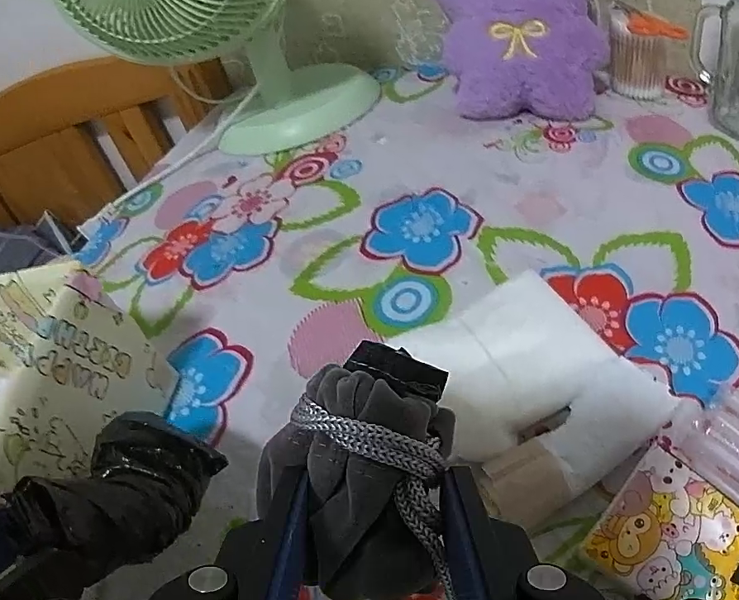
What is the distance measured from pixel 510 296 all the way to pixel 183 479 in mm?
165

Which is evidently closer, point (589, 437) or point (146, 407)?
point (589, 437)

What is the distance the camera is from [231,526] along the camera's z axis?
20.8cm

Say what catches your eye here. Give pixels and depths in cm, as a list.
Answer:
- flowered table (545, 185): 32.7 cm
- grey drawstring pouch (363, 474): 10.3 cm
- cartoon-print packet (677, 532): 14.1 cm
- white folded pack (545, 350): 20.8 cm

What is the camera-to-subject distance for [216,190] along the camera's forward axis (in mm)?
422

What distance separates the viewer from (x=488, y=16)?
355 millimetres

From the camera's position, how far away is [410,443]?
10.8 centimetres

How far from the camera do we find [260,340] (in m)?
0.28

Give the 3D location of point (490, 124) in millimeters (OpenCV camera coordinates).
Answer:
(99, -147, 398)

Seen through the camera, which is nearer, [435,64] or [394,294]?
[394,294]

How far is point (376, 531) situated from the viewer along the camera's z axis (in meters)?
0.10

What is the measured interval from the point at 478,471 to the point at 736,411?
0.369ft

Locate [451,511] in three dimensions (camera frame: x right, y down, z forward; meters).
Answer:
(0.017, 0.043, 0.098)

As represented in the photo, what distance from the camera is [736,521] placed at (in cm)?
13.5

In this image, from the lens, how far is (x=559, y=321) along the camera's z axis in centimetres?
21.8

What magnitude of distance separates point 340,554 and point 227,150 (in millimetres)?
441

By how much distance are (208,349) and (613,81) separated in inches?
16.25

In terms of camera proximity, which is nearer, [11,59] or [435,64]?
[435,64]
